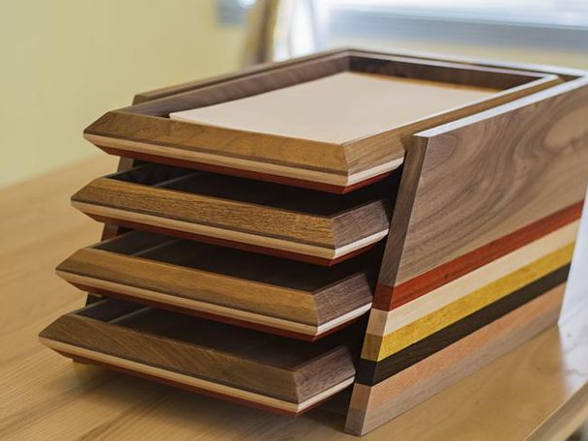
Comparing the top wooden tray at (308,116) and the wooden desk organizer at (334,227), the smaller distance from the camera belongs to the wooden desk organizer.
